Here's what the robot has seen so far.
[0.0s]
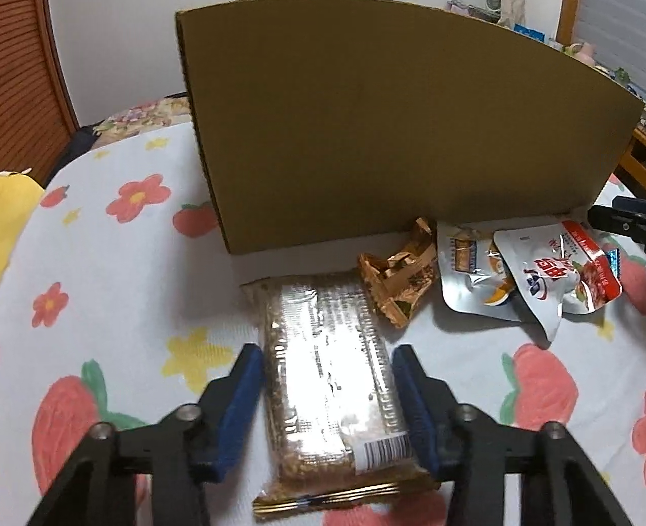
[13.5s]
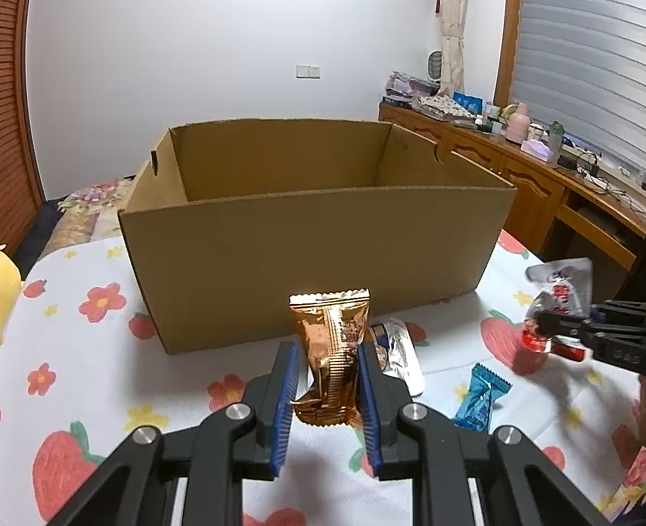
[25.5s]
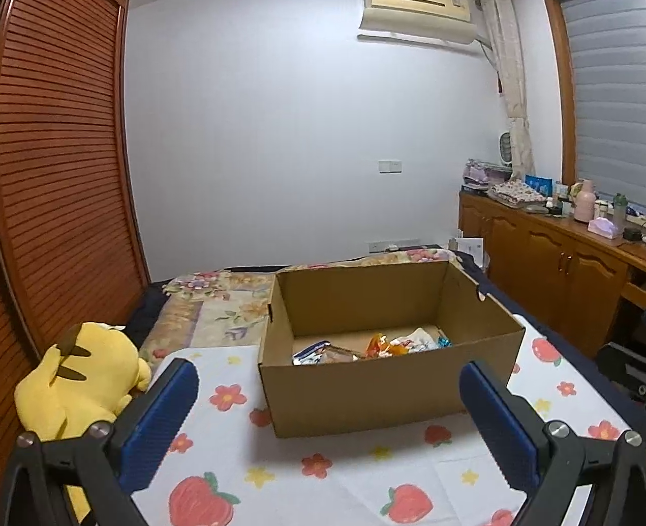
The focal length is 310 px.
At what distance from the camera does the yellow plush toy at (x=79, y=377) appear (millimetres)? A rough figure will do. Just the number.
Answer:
488
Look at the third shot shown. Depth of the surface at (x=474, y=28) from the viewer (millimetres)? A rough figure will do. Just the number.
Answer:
1622
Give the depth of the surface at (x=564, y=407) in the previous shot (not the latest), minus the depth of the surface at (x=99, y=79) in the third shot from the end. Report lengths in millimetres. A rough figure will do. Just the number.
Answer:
-1113
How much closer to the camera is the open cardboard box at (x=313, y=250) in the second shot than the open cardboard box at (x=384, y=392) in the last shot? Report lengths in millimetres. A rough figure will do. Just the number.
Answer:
114
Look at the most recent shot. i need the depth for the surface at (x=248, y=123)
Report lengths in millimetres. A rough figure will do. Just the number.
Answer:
1912
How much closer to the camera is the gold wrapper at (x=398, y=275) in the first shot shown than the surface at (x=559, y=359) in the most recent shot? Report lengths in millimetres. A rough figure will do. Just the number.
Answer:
268
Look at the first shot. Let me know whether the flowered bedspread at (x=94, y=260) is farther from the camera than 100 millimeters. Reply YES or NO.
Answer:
YES.
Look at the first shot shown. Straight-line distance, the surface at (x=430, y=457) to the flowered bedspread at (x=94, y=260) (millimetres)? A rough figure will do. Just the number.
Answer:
205
